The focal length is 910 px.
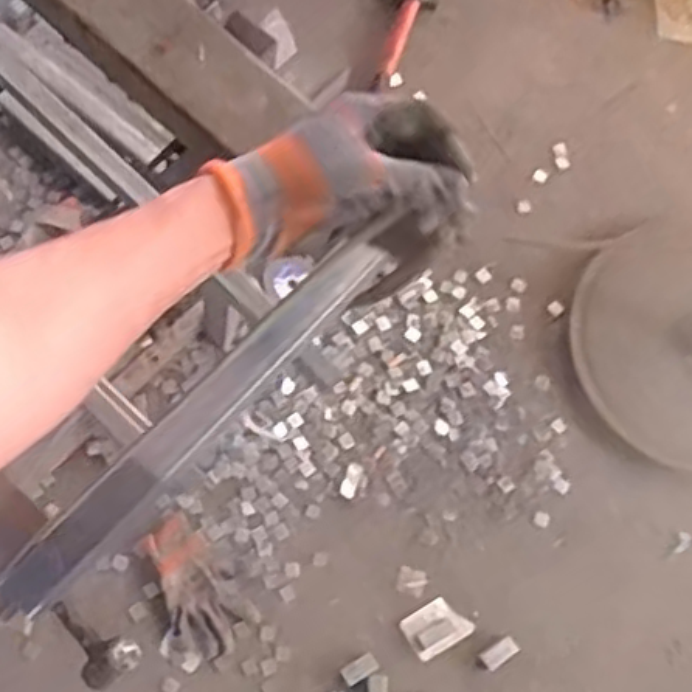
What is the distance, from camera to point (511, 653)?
1439mm

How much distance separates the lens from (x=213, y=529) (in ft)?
4.70

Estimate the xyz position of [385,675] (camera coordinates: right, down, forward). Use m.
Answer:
(0.060, 0.517, 1.406)

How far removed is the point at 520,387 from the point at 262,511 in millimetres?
499

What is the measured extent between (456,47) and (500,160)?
31.3cm

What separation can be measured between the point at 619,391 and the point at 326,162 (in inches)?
48.40

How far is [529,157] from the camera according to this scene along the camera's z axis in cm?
182.9

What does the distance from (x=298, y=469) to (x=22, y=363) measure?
43.58 inches

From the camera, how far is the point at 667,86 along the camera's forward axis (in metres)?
1.93

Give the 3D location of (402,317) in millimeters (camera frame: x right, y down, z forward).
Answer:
(92, -46, 1633)

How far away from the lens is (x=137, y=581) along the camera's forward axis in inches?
54.61

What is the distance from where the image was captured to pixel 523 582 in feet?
5.01

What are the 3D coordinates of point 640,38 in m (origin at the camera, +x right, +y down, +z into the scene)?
(0.563, -0.599, 1.965)

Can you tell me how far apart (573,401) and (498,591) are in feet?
1.18

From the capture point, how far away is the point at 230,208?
50.7cm

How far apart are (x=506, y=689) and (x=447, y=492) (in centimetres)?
32.6

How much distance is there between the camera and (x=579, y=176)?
1827mm

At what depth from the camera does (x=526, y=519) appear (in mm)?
1552
